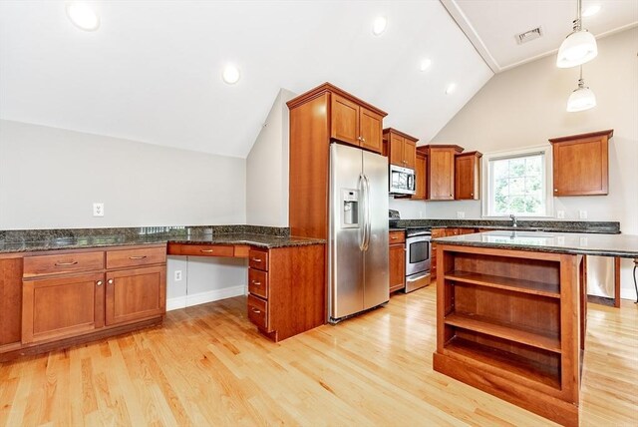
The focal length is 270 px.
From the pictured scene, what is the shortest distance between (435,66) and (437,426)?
435 cm

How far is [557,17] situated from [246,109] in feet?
13.5

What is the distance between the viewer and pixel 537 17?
3.52 metres

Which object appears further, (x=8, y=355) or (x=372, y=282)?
(x=372, y=282)

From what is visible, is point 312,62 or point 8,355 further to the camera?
point 312,62

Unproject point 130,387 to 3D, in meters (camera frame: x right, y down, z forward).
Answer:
(-1.19, 1.09, 1.72)

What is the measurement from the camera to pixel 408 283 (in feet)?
12.6

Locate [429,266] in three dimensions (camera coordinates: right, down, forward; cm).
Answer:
(171, 83, 426)

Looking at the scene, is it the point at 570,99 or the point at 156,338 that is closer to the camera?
the point at 156,338

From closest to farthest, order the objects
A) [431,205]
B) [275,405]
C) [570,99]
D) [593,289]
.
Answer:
[275,405] < [570,99] < [593,289] < [431,205]

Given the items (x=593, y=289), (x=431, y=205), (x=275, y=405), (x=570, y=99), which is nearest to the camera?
(x=275, y=405)

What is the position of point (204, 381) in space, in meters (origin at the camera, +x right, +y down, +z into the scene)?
(-0.74, 1.09, 1.78)

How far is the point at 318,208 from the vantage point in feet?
9.07

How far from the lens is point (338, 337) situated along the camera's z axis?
2457mm

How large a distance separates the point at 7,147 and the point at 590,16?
653cm

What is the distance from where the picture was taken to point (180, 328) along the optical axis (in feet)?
8.60

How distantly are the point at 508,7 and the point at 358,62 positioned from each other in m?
1.97

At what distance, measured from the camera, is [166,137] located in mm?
3020

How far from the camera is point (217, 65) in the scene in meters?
2.66

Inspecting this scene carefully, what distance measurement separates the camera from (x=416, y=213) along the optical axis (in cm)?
545

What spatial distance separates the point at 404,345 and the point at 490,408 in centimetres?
79

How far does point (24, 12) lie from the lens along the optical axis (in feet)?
6.16

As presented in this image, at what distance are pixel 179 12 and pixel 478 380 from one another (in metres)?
3.42
